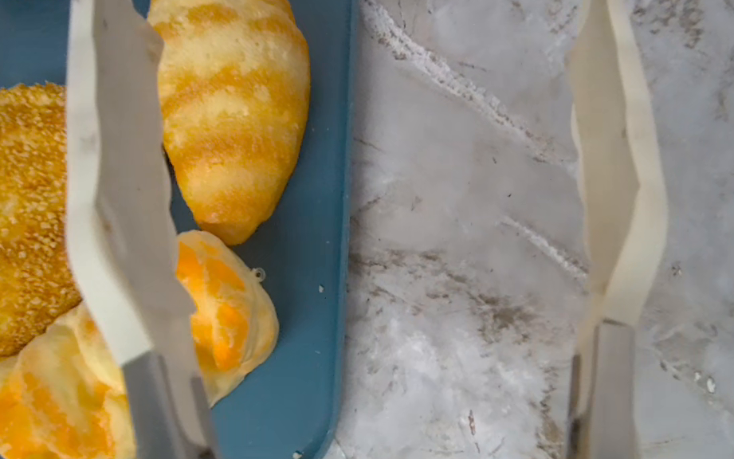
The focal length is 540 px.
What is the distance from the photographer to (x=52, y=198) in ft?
0.713

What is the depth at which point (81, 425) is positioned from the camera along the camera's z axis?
192 millimetres

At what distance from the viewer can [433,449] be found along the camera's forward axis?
214 millimetres

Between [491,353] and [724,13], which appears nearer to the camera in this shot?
[491,353]

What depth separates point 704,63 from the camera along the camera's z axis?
24.1cm

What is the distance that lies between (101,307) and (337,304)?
6.01 inches

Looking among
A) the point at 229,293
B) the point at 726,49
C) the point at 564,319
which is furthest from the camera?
the point at 726,49

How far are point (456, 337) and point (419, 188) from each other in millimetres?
66

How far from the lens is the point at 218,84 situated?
22.3cm

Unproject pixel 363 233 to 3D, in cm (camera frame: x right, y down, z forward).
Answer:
(0.0, 0.3, 24.6)

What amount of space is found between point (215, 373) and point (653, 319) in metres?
0.179

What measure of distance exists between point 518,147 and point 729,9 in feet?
0.371

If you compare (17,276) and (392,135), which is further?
(392,135)

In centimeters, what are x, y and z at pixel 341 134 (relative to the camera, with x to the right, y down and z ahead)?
(-1.0, -3.9, 25.5)

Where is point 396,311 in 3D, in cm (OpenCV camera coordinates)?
(1.4, 3.5, 23.3)

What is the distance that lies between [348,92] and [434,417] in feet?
0.456

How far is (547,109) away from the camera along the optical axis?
9.74 inches

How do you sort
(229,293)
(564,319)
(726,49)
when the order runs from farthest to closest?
(726,49)
(564,319)
(229,293)

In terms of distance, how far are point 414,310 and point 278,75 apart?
0.348 feet

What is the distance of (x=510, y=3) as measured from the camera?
265mm

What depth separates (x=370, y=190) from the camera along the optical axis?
251 millimetres

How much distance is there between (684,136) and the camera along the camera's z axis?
23.3 centimetres
